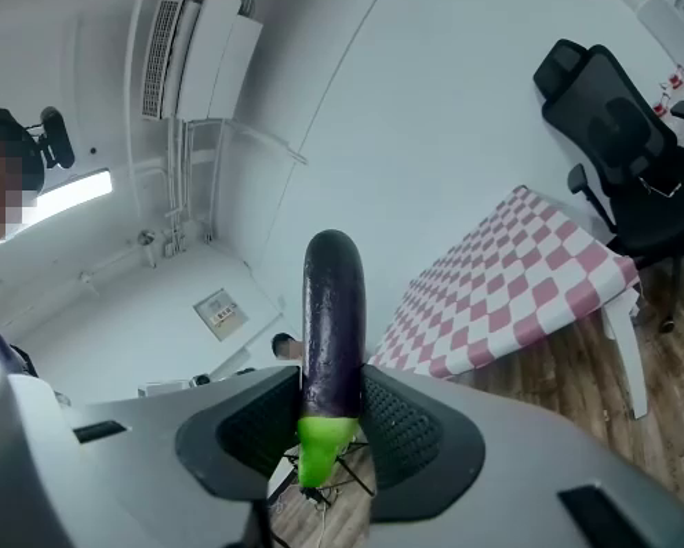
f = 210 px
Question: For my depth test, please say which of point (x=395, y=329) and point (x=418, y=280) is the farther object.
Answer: Point (x=418, y=280)

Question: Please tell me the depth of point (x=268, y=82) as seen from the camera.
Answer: 1.14 metres

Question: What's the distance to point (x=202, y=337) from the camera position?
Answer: 1.72 metres

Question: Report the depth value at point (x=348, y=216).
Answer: 1.42 metres

